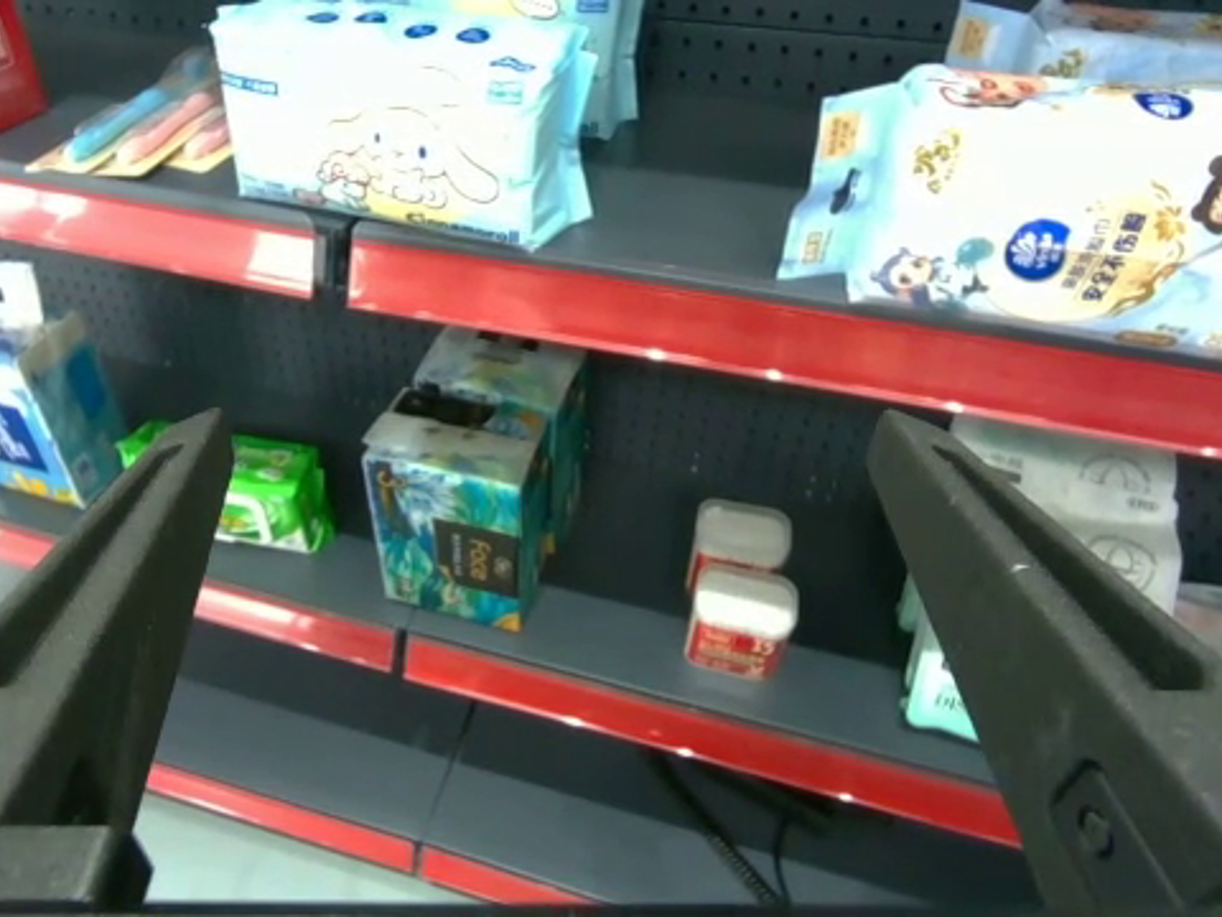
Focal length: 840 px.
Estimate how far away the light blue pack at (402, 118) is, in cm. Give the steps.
True size: about 20.4 cm
Edges: (224, 98), (576, 139)
Apparent size = sqrt((576 - 224)^2 + (139 - 98)^2) = 354 px
Distance = focal length * true size / apparent size = 840 * 20.4 / 354 = 48.4 cm
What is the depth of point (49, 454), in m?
0.789
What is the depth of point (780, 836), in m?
0.977
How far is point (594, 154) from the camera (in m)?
0.578
